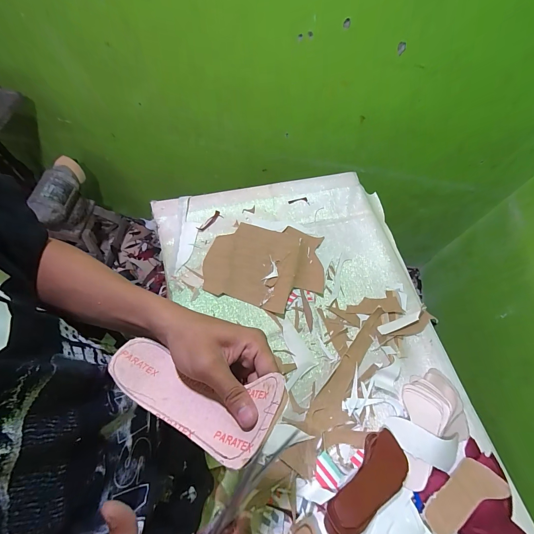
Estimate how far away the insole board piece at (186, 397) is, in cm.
24.7
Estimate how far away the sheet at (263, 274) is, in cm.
75.3
